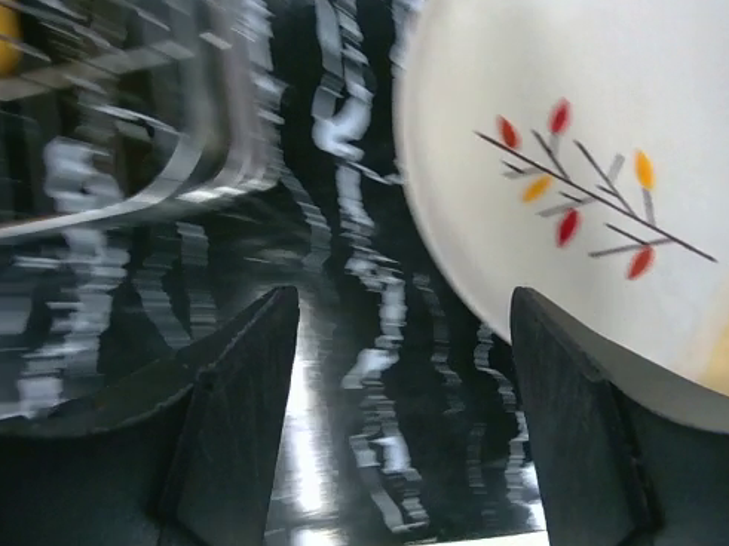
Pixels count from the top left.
Where should a robot be, left or right of the plate at (636, 110), to pull it away from the side edge of the picture it's nearest?
Left.
After a left-right mirror of this image, would the part of the plate at (636, 110) sit in the left or right half?
Left.
